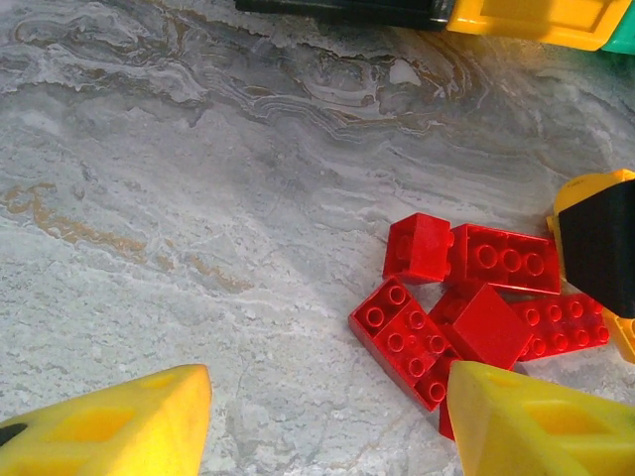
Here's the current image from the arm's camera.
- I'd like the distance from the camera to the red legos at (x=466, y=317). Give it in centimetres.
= 19.1
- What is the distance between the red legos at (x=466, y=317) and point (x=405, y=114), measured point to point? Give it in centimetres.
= 12.8
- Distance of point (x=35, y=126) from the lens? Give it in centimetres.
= 18.2
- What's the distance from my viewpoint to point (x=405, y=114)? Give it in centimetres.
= 24.1
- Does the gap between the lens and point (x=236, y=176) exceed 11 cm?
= Yes.
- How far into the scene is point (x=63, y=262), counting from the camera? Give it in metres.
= 0.175
